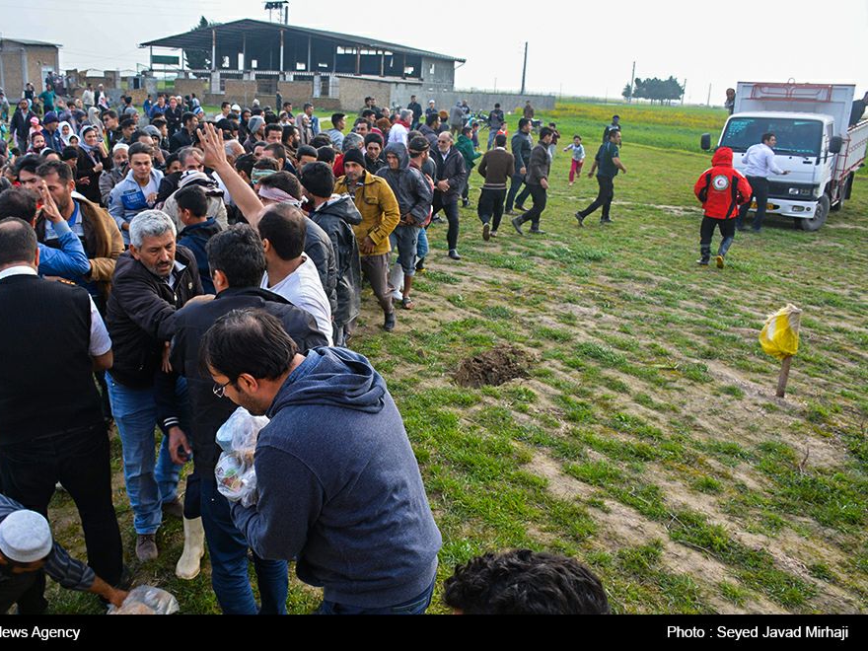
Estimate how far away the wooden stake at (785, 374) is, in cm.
608.2
